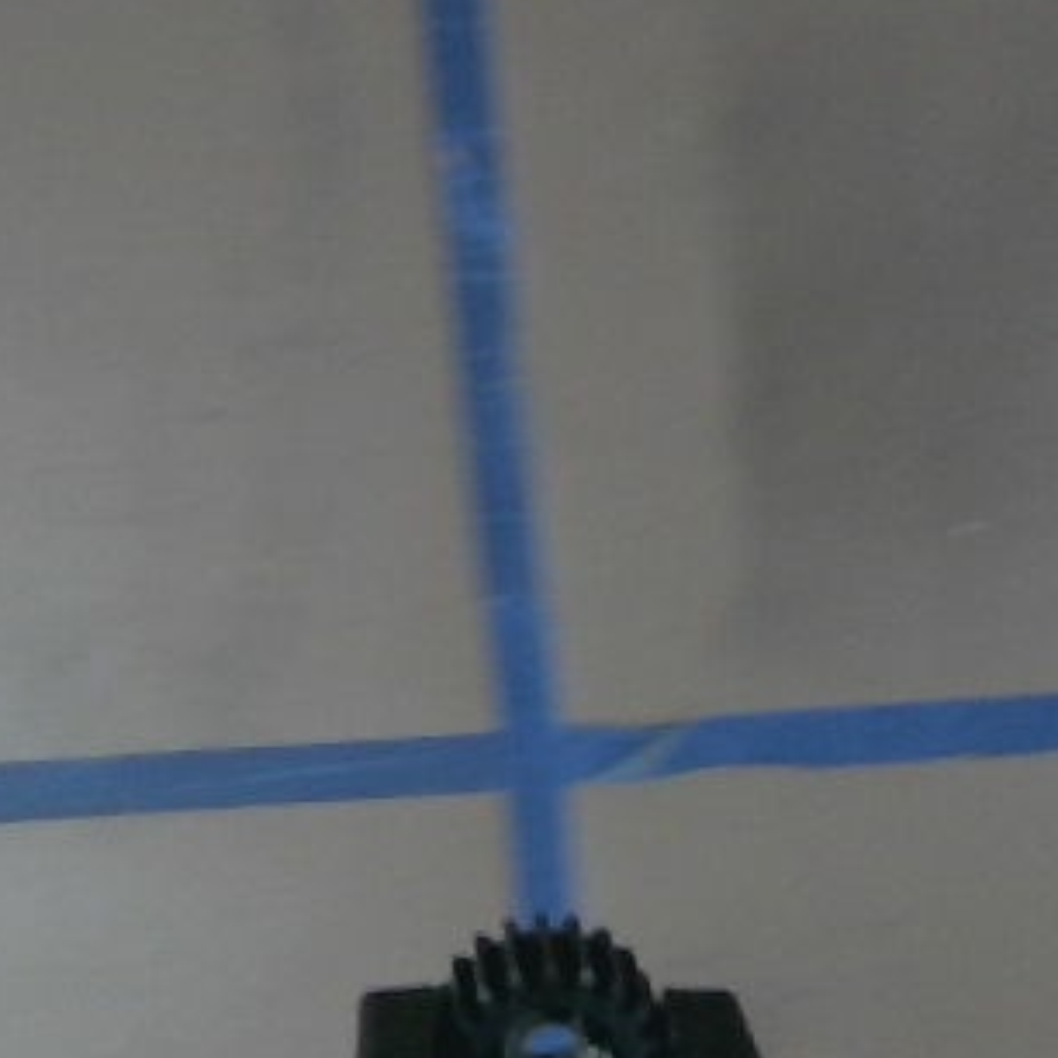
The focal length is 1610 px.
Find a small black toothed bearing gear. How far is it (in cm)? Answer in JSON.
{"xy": [554, 1049], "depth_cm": 14.8}
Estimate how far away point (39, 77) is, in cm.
23.9
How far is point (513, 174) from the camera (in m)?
0.242
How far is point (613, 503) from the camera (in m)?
0.251
